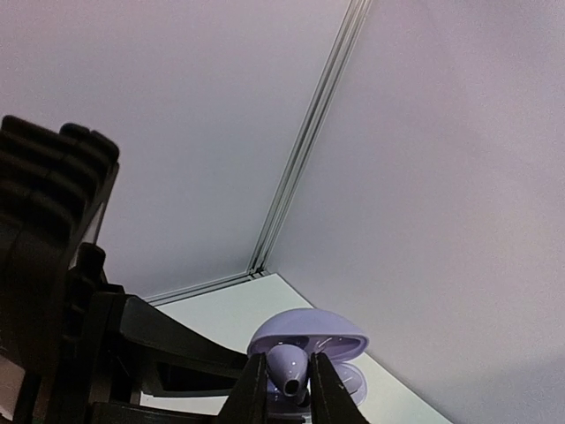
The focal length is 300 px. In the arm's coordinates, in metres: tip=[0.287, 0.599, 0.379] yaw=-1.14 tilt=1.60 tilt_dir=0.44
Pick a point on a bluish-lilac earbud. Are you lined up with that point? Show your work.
Bluish-lilac earbud: at (289, 370)
Where the gripper would land, going straight down: (287, 366)
Offset right in the image ≈ 0.000 m
Offset up in the image ≈ -0.004 m
Image right, in the arm's axes = (cos(yaw), sin(yaw)) = (cos(-1.14), sin(-1.14)) = (0.418, -0.909)
Image up, in the arm's axes = (-sin(yaw), cos(yaw)) = (0.909, 0.418)
Move = offset right × image right + offset up × image up = 0.000 × (0.418, -0.909) + (-0.004) × (0.909, 0.418) = (-0.004, -0.002) m
New position = tip + move = (0.287, 0.599) + (-0.004, -0.002) = (0.283, 0.597) m
Length of the move = √((-0.004)² + (-0.002)²) = 0.004 m
Lined up (within 0.02 m)? 0.004 < 0.02, so yes
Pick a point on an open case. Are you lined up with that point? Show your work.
Open case: at (308, 334)
Where the gripper would land, going straight down: (287, 366)
Offset right in the image ≈ 0.006 m
Offset up in the image ≈ 0.010 m
Image right, in the arm's axes = (cos(yaw), sin(yaw)) = (cos(-1.14), sin(-1.14)) = (0.418, -0.909)
Image up, in the arm's axes = (-sin(yaw), cos(yaw)) = (0.909, 0.418)
Move = offset right × image right + offset up × image up = 0.006 × (0.418, -0.909) + 0.010 × (0.909, 0.418) = (0.012, -0.001) m
New position = tip + move = (0.287, 0.599) + (0.012, -0.001) = (0.299, 0.598) m
Length of the move = √(0.012² + (-0.001)²) = 0.012 m
Lined up (within 0.02 m)? 0.012 < 0.02, so yes
